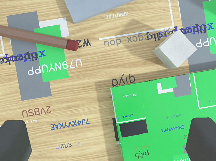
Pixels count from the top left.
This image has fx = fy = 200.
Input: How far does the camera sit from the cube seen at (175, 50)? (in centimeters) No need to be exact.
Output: Estimated at 18 centimeters.
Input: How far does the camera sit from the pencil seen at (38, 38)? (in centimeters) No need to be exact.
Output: Estimated at 19 centimeters.
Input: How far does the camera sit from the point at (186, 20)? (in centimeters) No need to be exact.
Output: Estimated at 20 centimeters.
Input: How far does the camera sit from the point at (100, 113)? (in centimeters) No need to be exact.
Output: Estimated at 20 centimeters.
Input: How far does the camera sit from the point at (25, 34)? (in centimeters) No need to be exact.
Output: Estimated at 19 centimeters.
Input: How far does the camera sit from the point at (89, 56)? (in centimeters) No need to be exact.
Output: Estimated at 20 centimeters.
